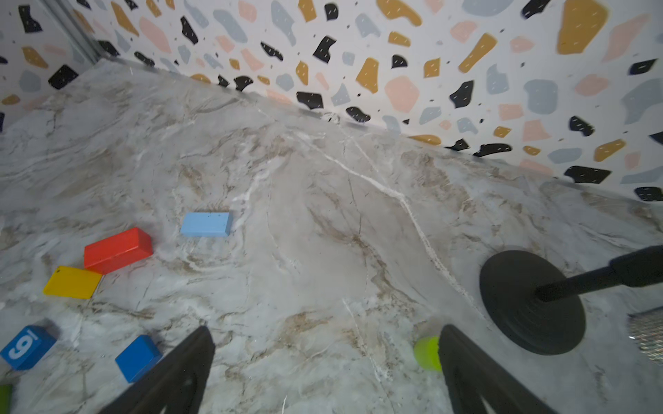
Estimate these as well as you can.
### Suppose two grippers wait at opposite side edges of the image. Which one, right or left, has the longer reach to the black microphone stand at pixel [531, 304]? Format: JSON
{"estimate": "left"}

### Scanning the camera image from right to left, does the lime-green cylinder at pixel [426, 353] show up later than the gripper? Format: JSON
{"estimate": "no"}

